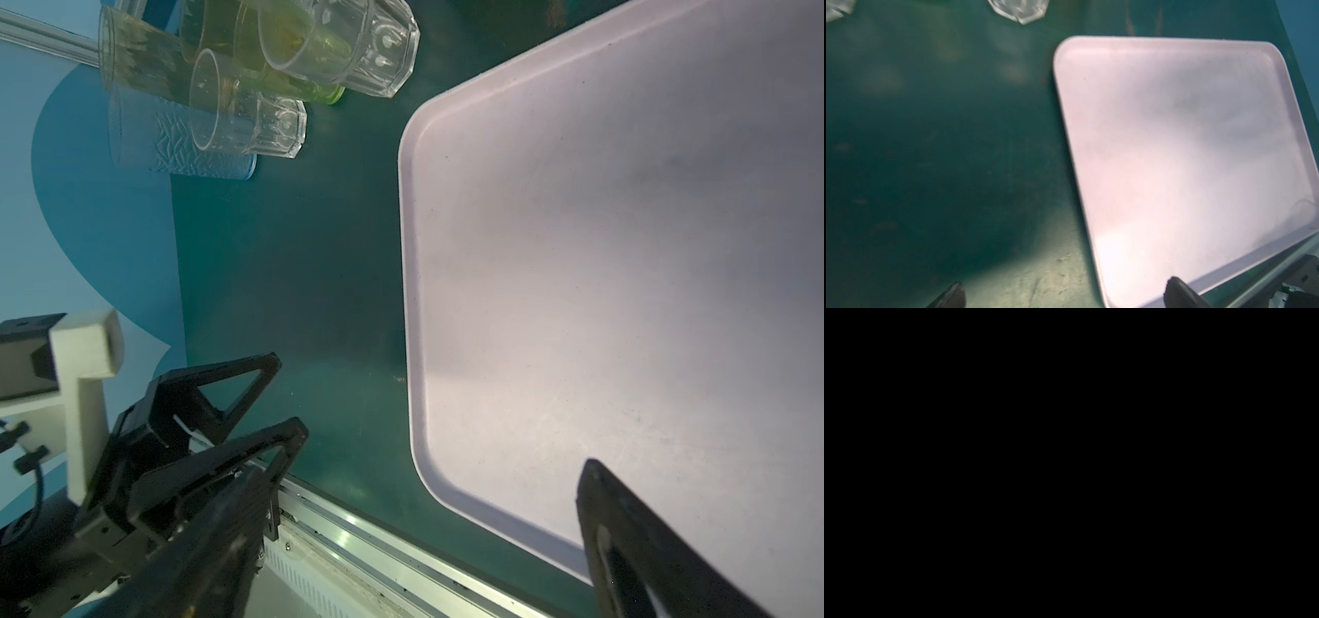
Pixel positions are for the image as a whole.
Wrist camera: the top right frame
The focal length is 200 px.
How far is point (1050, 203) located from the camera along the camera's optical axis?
7.02 inches

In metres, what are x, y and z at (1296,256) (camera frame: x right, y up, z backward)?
(0.328, -0.140, -0.292)

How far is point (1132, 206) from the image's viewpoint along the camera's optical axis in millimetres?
208

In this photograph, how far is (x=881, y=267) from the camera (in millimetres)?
127

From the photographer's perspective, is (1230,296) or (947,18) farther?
(1230,296)

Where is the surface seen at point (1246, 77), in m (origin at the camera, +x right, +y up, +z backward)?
(0.264, 0.106, -0.324)

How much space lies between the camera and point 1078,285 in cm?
17.2

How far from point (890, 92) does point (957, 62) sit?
0.183 ft

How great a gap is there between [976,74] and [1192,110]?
257 millimetres

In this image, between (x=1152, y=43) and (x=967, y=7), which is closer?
(x=967, y=7)

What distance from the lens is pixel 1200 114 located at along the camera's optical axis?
27.3 centimetres

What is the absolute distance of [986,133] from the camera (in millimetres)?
171

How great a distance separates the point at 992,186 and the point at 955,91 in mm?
81

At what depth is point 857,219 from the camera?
128 mm

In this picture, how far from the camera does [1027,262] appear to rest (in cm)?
16.1

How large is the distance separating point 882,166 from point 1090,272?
0.187 m

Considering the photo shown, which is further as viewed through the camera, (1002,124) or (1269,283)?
(1269,283)
